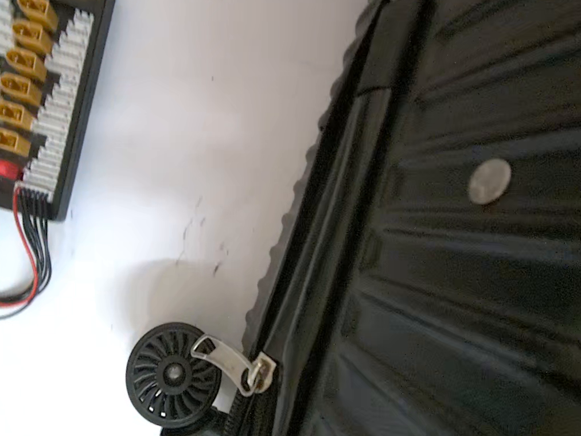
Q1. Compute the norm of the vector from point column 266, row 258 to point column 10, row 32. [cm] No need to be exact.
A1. 19

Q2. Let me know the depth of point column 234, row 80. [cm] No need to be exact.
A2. 25

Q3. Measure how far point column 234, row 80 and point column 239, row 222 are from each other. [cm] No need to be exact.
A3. 9

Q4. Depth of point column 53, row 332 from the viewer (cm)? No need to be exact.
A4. 22

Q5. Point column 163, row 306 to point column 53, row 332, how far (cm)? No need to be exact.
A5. 7

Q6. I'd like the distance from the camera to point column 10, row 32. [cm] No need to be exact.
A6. 20

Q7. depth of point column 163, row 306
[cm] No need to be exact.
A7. 23

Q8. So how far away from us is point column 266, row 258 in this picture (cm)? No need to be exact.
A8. 25

